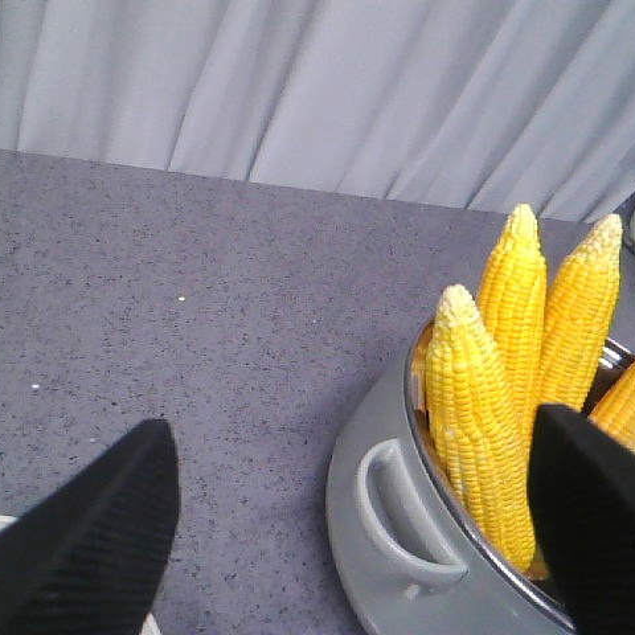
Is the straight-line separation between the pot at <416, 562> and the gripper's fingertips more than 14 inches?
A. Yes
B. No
B
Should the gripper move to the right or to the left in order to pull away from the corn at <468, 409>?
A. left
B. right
A
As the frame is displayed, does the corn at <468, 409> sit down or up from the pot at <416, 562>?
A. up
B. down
A
